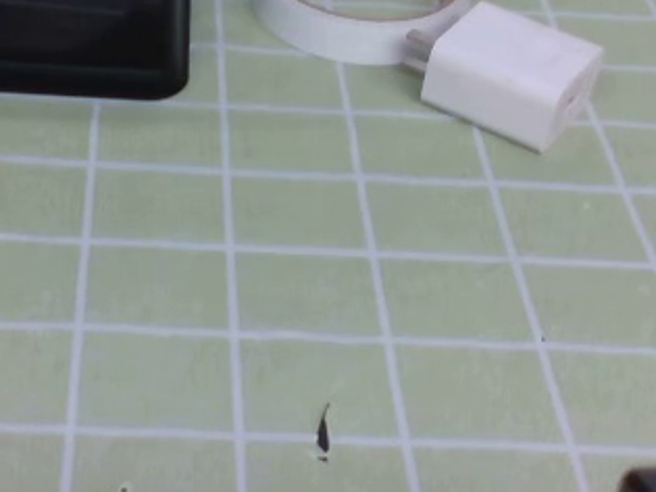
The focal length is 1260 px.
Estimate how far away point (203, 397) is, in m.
0.38
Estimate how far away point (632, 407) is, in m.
0.39
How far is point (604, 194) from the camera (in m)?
0.46
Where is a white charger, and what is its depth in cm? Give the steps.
Position in the image: (513, 74)
Endpoints: (408, 34), (586, 106)
Size in the image = sqrt((586 - 408)^2 + (106 - 34)^2) = 192 px
Physical size: about 7.4 cm
Distance = focal length * physical size / size in the image = 1260 * 7.4 / 192 = 48.6 cm
